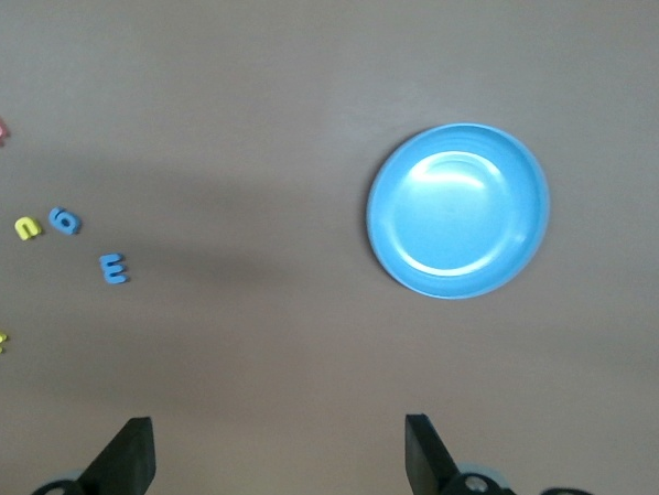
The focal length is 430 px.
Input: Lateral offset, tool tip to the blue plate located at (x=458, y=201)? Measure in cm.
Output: right by 18.7
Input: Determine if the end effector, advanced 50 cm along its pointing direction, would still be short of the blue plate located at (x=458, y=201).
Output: No
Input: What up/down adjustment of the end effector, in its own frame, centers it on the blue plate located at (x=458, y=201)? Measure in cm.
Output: up by 9.6
